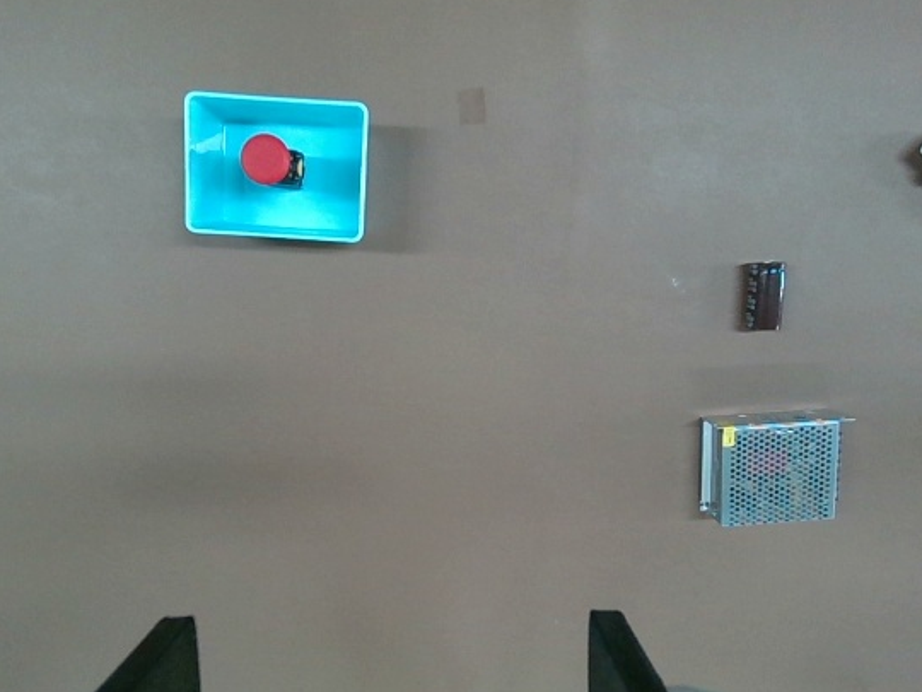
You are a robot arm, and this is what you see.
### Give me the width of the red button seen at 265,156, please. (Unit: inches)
About 1.5in, judging by the image.

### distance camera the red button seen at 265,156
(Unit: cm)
Maybe 52.1cm.

